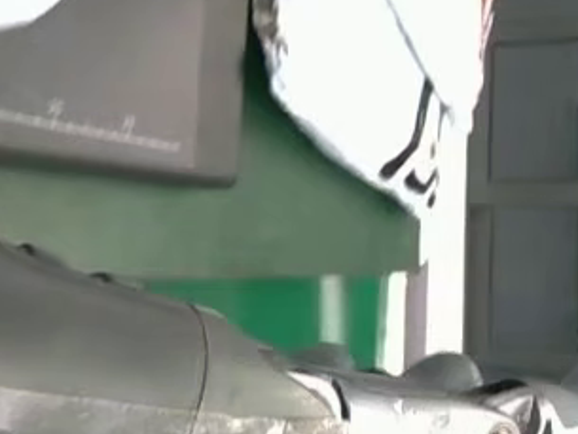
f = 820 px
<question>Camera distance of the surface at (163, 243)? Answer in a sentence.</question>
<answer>Looking through the camera, the surface at (163, 243) is about 0.54 metres away.</answer>
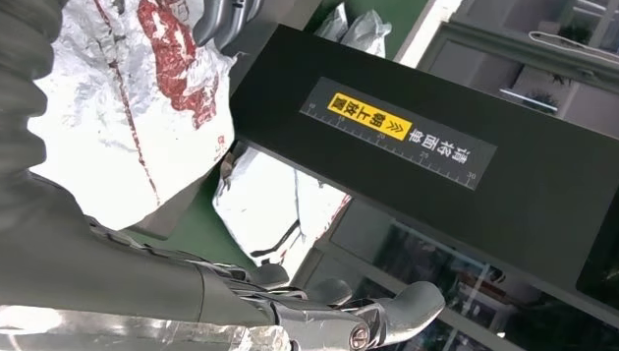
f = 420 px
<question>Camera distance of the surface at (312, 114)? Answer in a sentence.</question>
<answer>Looking through the camera, the surface at (312, 114) is about 0.45 metres away.</answer>
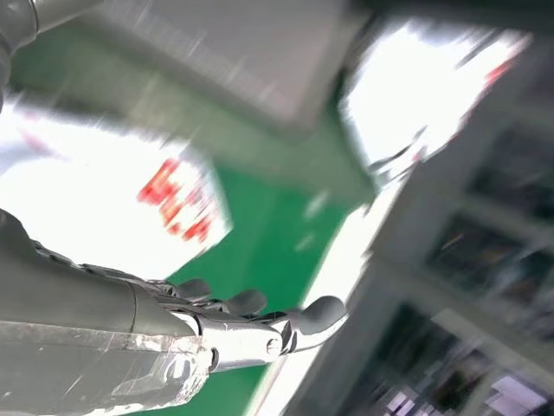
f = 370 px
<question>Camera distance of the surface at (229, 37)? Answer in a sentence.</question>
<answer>Looking through the camera, the surface at (229, 37) is about 0.31 metres away.</answer>
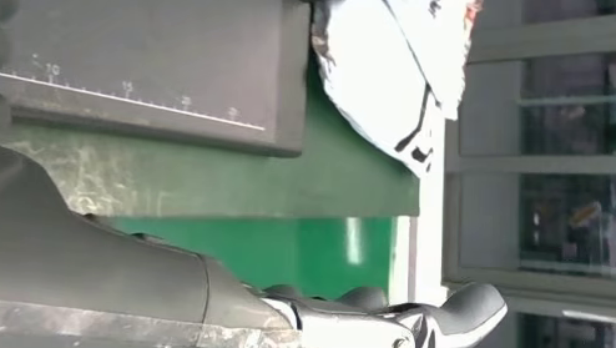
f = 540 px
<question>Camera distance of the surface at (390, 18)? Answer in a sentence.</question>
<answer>Looking through the camera, the surface at (390, 18) is about 0.58 metres away.</answer>
